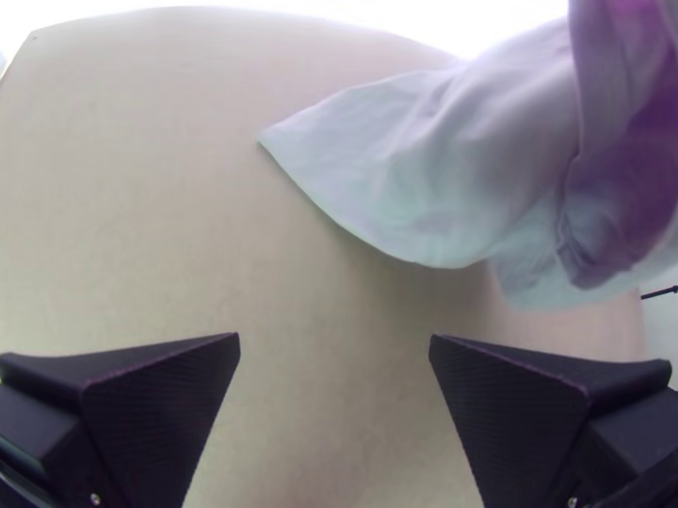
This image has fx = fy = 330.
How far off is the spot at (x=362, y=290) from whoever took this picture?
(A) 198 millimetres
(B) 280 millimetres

(B) 280 millimetres

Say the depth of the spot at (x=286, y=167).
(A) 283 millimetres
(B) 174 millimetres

(A) 283 millimetres

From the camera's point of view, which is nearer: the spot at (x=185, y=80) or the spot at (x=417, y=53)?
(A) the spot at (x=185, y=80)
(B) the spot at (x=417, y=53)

(A) the spot at (x=185, y=80)

